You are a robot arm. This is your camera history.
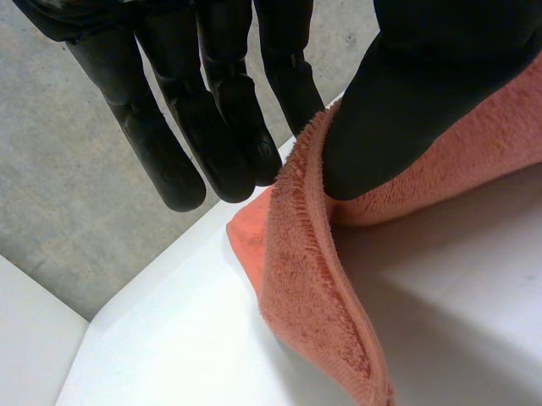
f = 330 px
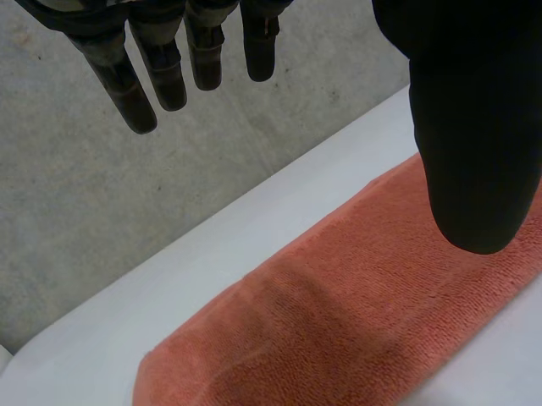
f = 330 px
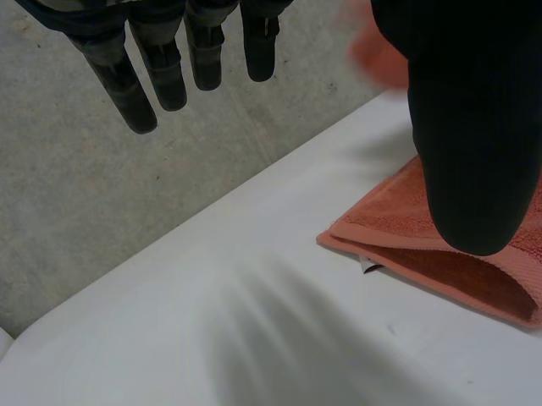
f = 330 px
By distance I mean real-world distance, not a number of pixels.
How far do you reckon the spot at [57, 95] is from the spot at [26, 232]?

24 cm

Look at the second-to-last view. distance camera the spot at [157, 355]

34 cm

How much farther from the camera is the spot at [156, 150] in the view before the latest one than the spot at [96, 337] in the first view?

8 cm

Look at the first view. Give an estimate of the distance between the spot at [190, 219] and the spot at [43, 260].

27 cm

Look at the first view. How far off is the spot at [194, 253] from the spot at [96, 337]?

21 cm

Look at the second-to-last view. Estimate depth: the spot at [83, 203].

58 cm

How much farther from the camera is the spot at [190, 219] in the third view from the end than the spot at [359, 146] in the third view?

12 cm

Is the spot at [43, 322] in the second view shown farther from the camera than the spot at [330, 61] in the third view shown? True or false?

False

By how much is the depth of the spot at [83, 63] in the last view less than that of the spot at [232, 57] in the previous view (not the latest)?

8 cm

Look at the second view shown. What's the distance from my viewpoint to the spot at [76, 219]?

58 cm

